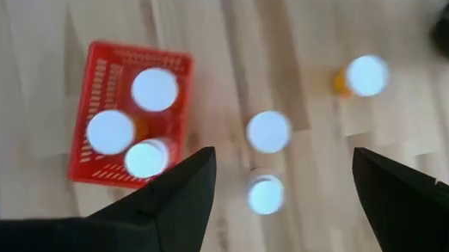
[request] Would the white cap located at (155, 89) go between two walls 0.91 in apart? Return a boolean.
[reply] False
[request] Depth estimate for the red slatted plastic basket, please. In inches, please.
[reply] 13.0 in
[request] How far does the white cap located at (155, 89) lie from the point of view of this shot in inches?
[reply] 11.5 in
